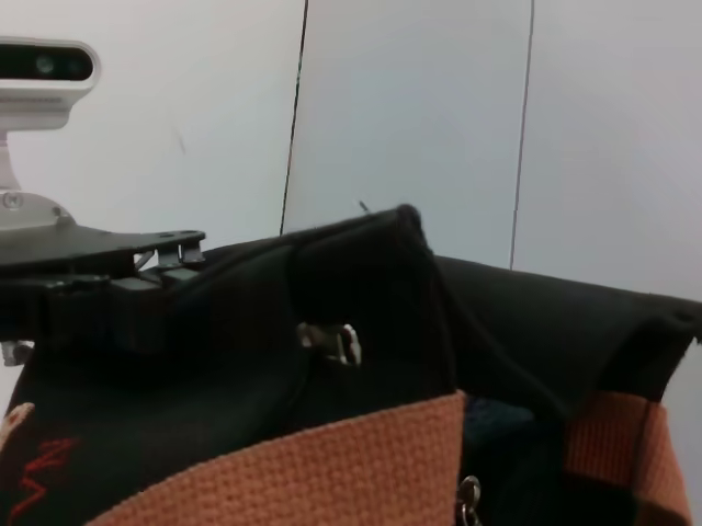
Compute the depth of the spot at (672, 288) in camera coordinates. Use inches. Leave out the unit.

22.1

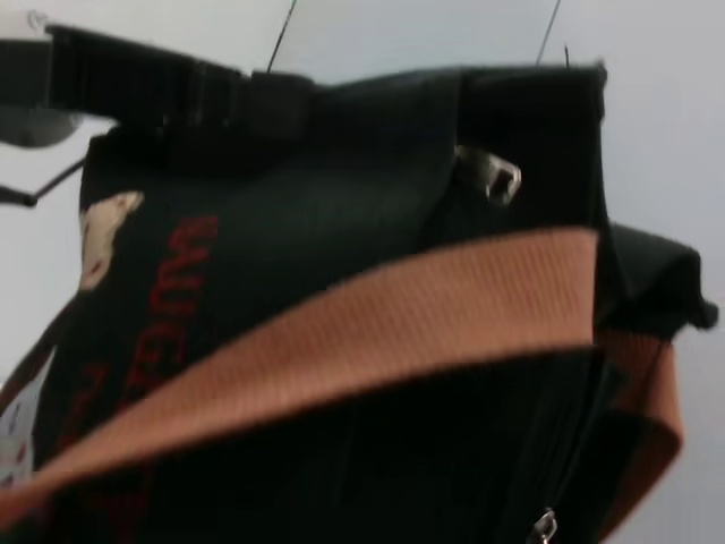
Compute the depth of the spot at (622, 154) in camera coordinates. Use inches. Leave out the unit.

25.1

